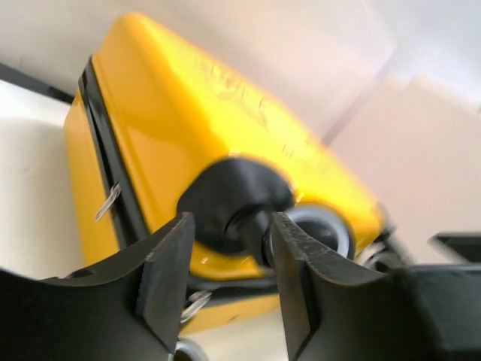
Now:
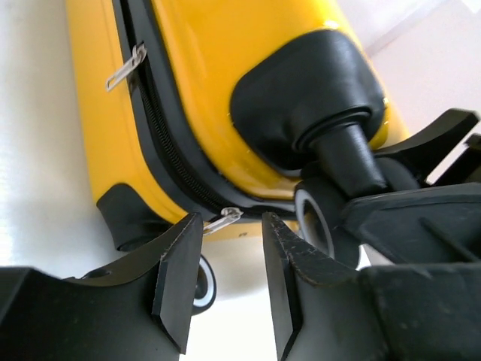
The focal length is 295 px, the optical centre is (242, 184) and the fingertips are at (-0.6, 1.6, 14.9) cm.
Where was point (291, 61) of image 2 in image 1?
[209, 180]
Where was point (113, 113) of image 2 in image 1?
[102, 236]
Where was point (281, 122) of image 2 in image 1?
[210, 221]
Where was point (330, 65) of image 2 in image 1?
[234, 178]
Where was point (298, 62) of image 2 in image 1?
[213, 180]
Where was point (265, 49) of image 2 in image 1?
[193, 175]
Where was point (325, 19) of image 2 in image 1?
[230, 148]
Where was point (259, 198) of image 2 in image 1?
[221, 281]
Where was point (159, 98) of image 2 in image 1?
[131, 219]
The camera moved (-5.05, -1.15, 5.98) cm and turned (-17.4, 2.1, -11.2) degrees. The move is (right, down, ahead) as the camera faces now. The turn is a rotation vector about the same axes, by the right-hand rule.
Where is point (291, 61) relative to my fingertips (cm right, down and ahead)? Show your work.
Match in image 1: (209, 180)
Lens distortion: small
Corrected for the turn = (209, 180) rotated by (17.4, -2.1, 11.2) degrees = (206, 79)
Disparity in x = 206 - 291 = -85 px
Pixels from centre = 206 - 242 = -36 px
Depth = (focal length × move right - pixels from centre × move ahead) / disparity = (295 × (-5.05) - (-36) × 5.98) / (-85) = (-1489.75 - (-215.28)) / (-85) = -1274.47 / (-85) = 15.0 cm
Right of the camera = (x - centre x) × depth / focal length = (291 - 242) × 15.0 / 295 = 2.5 cm
Down from the camera = (y - centre y) × depth / focal length = (61 - 184) × 15.0 / 295 = -6.3 cm
Offset = (right, down, depth) - fingertips = (2.5, -6.3, 15.0) - (-0.6, 1.6, 14.9) = (3.1, -7.9, 0.1) cm
If I closed now, would that point be between the fingertips? no
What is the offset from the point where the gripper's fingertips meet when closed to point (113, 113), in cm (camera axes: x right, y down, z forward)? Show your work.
Match in image 1: (102, 236)
Lens distortion: small
Corrected for the turn = (102, 236) rotated by (17.4, -2.1, 11.2) degrees = (89, 116)
Disparity in x = 89 - 113 = -24 px
Pixels from centre = 89 - 242 = -153 px
Depth = (focal length × move right - pixels from centre × move ahead) / disparity = (295 × (-5.05) - (-153) × 5.98) / (-24) = (-1489.75 - (-914.94)) / (-24) = -574.81 / (-24) = 24.0 cm
Right of the camera ≈ -10.6 cm
Down from the camera ≈ -5.9 cm
Offset = (right, down, depth) - fingertips = (-10.6, -5.9, 24.0) - (-0.6, 1.6, 14.9) = (-10.0, -7.5, 9.1) cm
If I closed now, would that point be between the fingertips? no
